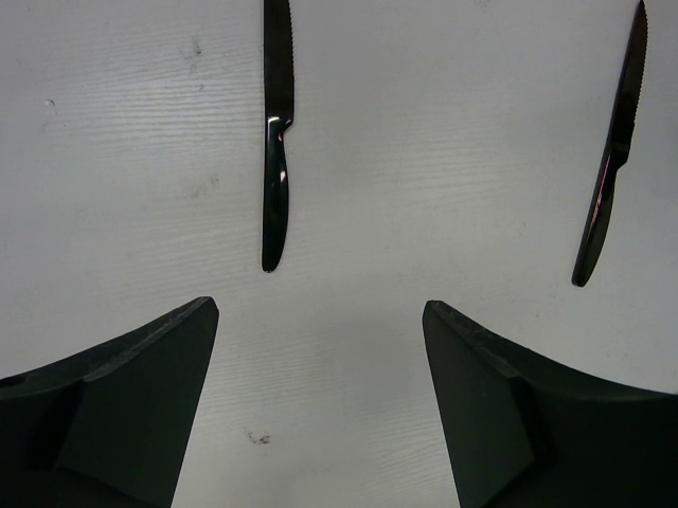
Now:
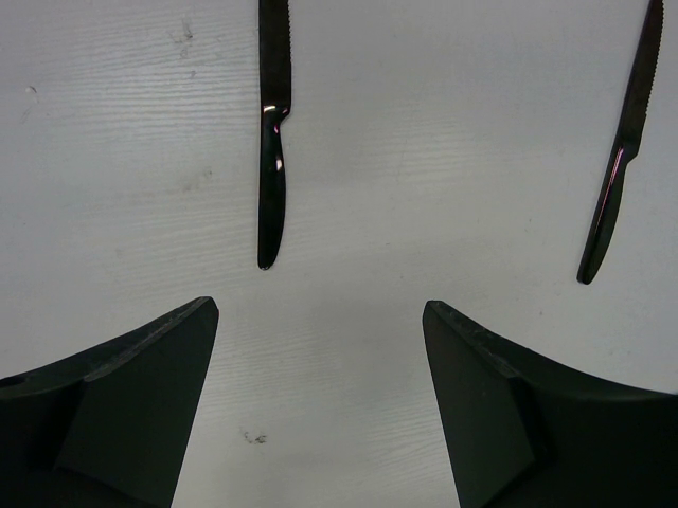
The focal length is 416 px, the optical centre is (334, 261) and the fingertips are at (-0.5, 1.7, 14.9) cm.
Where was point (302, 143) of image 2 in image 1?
[304, 151]
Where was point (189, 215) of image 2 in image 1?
[196, 220]
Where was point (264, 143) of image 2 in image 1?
[269, 152]
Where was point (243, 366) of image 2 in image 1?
[247, 367]
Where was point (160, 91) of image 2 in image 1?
[170, 103]
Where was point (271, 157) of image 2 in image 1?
[275, 164]
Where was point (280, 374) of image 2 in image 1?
[283, 374]
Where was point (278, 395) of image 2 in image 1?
[281, 396]
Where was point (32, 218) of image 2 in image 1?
[47, 223]
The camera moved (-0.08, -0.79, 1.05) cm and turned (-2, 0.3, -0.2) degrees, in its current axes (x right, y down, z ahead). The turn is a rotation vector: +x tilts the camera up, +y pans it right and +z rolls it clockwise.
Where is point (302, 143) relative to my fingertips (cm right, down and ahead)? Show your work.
Match in image 1: (304, 151)
Lens distortion: small
Without the rotation = (304, 151) rotated by (2, -0.3, 0.2) degrees = (302, 135)
Disparity in y = 135 - 143 = -8 px, too small to triangulate
Depth ≈ 26.8 cm
Right of the camera = (x - centre x) · depth / focal length = (302 - 334) · 26.8 / 416 = -2.1 cm
Down from the camera = (y - centre y) · depth / focal length = (143 - 261) · 26.8 / 416 = -7.6 cm
From the fingertips = (right, down, depth) - fingertips = (-2.1, -7.6, 26.8) - (-0.5, 1.7, 14.9) = (-1.6, -9.3, 11.9) cm
If I closed now, would that point be between the fingertips? no
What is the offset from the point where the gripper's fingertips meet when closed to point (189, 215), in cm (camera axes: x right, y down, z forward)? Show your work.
Match in image 1: (196, 220)
Lens distortion: small
Without the rotation = (196, 220) rotated by (2, -0.3, 0.2) degrees = (193, 205)
Disparity in y = 205 - 215 = -10 px
Pixels from centre = 205 - 261 = -56 px
Depth = (focal length · move down - pixels from centre · move ahead) / disparity = (416 · (-0.79) - (-56) · 1.05) / (-10) = (-328.64 - (-58.8)) / (-10) = -269.84 / (-10) = 27.0 cm
Right of the camera = (x - centre x) · depth / focal length = (189 - 334) · 27.0 / 416 = -9.4 cm
Down from the camera = (y - centre y) · depth / focal length = (215 - 261) · 27.0 / 416 = -3.0 cm
From the fingertips = (right, down, depth) - fingertips = (-9.4, -3.0, 27.0) - (-0.5, 1.7, 14.9) = (-8.9, -4.7, 12.1) cm
If I closed now, would that point be between the fingertips? no
